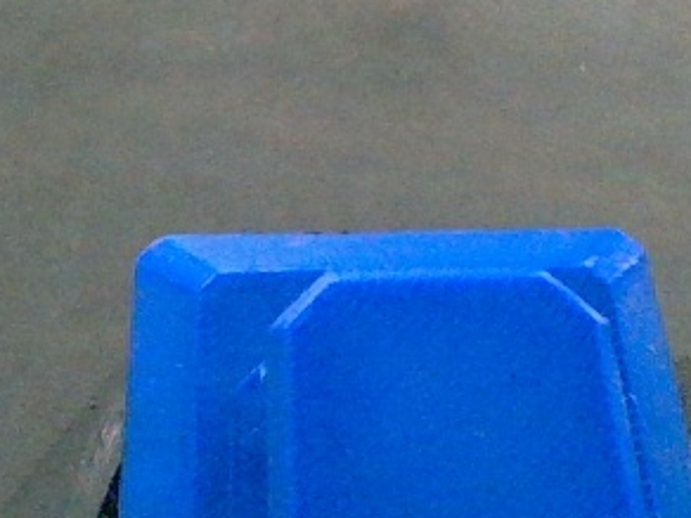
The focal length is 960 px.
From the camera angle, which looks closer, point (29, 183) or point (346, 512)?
point (346, 512)

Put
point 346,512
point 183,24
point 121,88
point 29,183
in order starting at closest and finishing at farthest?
point 346,512
point 29,183
point 121,88
point 183,24

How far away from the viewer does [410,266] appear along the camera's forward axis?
0.242 ft

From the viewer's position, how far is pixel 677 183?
568 millimetres

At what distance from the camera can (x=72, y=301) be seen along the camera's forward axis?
1.463ft

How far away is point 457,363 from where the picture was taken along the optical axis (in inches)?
2.83

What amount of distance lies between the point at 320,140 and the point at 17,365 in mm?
247

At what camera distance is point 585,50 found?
72.5cm

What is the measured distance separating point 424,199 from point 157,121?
0.585 feet

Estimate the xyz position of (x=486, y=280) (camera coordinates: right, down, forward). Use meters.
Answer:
(0.011, 0.002, 0.073)

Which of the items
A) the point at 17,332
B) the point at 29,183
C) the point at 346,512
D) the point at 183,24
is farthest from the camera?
the point at 183,24

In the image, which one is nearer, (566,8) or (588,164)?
(588,164)

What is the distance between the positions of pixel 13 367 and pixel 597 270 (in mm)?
371

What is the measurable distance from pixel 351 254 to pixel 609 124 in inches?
23.07

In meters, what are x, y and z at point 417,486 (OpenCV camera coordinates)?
(0.005, 0.016, 0.069)

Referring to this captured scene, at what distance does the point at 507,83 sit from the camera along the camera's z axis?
2.191 ft

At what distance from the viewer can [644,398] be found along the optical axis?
7.5 cm

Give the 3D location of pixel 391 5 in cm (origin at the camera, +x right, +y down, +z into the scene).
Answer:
(3.8, -20.9, 77.6)

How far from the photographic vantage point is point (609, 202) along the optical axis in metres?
0.549

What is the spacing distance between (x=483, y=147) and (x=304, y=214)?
0.138m

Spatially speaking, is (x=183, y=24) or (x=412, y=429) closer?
(x=412, y=429)

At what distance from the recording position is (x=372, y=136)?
0.593m
